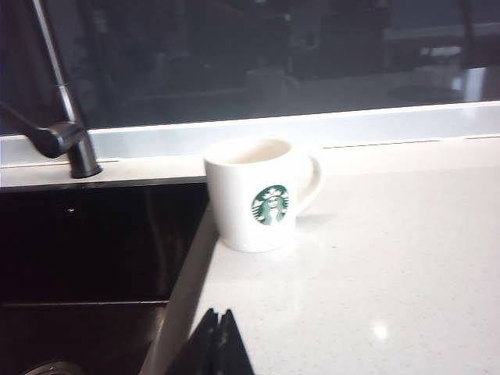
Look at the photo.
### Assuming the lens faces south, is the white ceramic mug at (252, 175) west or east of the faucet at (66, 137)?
West

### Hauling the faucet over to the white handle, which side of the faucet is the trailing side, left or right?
Left

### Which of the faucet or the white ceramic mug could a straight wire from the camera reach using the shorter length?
The white ceramic mug

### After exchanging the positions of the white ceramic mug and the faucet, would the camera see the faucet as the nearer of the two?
Yes

